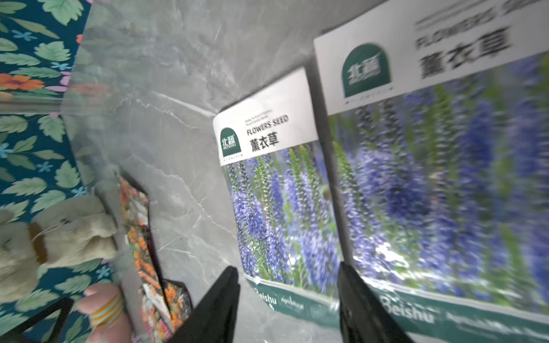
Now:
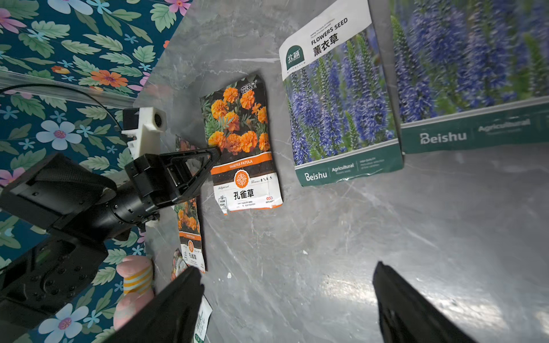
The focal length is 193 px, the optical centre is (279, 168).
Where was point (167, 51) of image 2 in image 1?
[85, 46]
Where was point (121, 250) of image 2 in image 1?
[83, 276]
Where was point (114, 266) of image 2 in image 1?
[79, 294]
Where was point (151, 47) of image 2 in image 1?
[60, 43]
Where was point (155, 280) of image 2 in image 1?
[126, 305]
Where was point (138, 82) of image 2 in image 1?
[58, 83]
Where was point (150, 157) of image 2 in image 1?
moved
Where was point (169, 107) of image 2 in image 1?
[101, 126]
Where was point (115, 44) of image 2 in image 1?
[3, 43]
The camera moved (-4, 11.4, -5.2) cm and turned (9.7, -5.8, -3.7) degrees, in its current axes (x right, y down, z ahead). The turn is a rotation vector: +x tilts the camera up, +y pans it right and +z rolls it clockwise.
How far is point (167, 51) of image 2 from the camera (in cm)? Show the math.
Same point in image 1: (85, 46)
Lens distortion: small, but non-square pixels can throw off triangulation
Depth by eye ≈ 49.7 cm
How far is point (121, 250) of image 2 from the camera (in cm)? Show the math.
Same point in image 1: (83, 276)
Lens distortion: small, but non-square pixels can throw off triangulation
Depth by eye ≈ 64.1 cm
